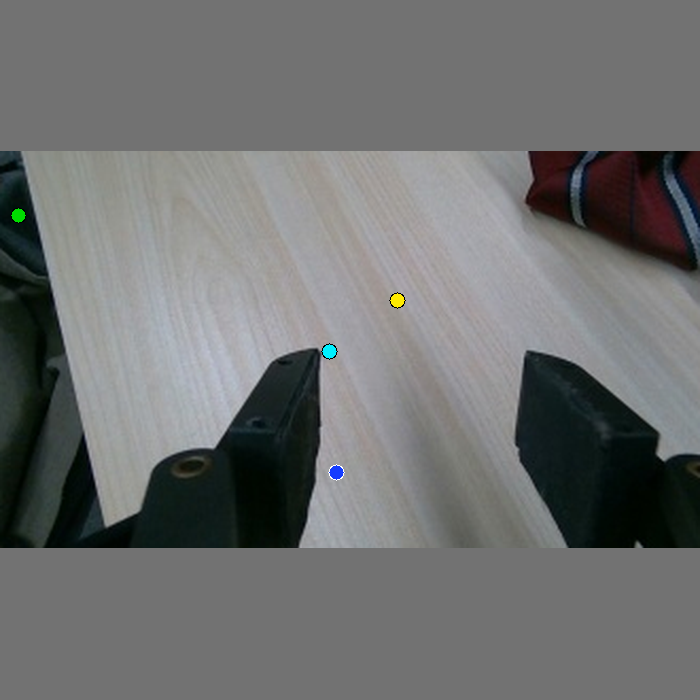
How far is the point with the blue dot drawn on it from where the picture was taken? 16.5 centimetres
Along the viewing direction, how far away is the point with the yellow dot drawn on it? 18.1 centimetres
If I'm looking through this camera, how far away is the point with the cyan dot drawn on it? 18.0 centimetres
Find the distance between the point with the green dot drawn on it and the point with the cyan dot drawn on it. 25.4 centimetres
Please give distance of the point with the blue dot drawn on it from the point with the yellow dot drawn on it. 6.9 centimetres
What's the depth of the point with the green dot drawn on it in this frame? 30.5 centimetres
